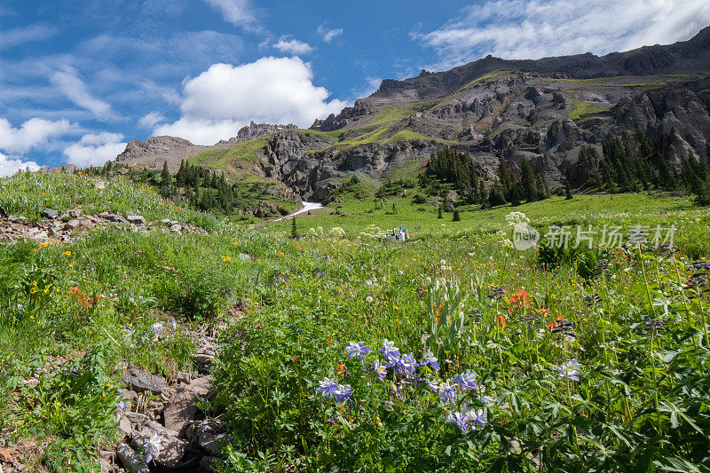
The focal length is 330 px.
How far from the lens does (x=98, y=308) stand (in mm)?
4488

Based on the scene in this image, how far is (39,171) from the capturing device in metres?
12.0

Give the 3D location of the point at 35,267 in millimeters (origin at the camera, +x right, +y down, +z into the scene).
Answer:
(-4795, 467, 4898)

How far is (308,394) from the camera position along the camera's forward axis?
8.63 feet

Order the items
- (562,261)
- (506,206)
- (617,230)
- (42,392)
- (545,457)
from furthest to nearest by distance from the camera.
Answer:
(506,206)
(617,230)
(562,261)
(42,392)
(545,457)

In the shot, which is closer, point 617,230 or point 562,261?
point 562,261

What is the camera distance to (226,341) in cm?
330

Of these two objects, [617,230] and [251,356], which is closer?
[251,356]

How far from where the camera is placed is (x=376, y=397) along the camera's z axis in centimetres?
225

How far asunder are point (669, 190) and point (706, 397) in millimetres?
63435

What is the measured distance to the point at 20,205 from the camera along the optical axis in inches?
342

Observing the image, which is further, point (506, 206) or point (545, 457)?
point (506, 206)

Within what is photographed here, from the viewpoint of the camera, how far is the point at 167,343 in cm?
422

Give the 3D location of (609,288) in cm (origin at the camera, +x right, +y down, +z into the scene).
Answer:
(381, 79, 489)

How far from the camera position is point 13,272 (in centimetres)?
432

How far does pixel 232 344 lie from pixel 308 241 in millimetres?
10182

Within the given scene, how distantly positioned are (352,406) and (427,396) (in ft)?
1.95

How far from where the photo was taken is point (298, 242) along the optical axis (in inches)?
525

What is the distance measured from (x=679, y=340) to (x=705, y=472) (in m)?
0.86

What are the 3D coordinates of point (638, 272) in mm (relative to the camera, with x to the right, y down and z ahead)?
(4918, 631, 5652)

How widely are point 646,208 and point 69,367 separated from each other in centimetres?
3650

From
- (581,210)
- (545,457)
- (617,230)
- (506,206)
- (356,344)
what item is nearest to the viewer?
(545,457)

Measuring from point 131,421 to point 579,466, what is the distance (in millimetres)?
3574
